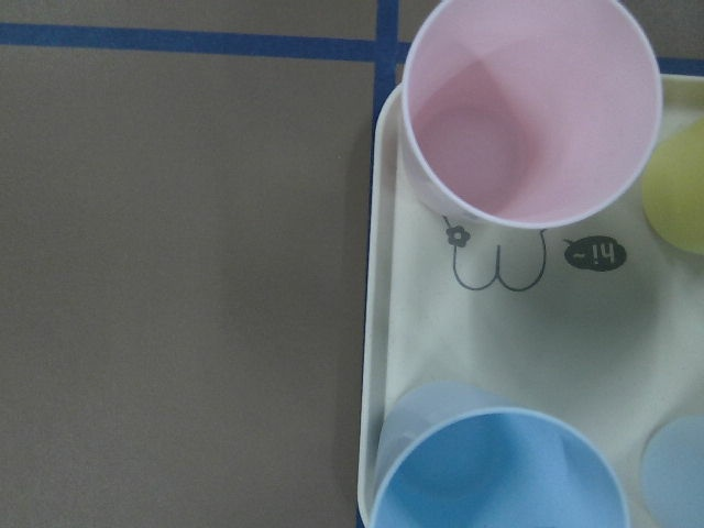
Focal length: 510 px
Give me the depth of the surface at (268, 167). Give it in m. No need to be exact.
~0.23 m

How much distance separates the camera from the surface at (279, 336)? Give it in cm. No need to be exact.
~23 cm

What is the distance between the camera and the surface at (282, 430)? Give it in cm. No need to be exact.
~23 cm

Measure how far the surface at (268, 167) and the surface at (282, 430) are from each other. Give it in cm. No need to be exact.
~12 cm

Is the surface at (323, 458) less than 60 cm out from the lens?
yep

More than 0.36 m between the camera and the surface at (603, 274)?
nope

